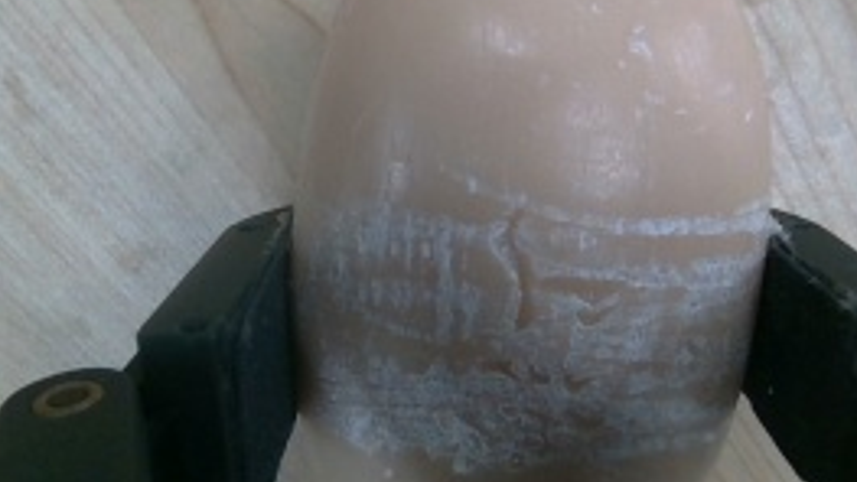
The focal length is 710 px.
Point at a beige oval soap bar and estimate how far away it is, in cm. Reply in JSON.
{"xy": [529, 242], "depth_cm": 6.9}
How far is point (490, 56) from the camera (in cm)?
6.7
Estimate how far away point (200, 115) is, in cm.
10.2
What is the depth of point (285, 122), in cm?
10.3
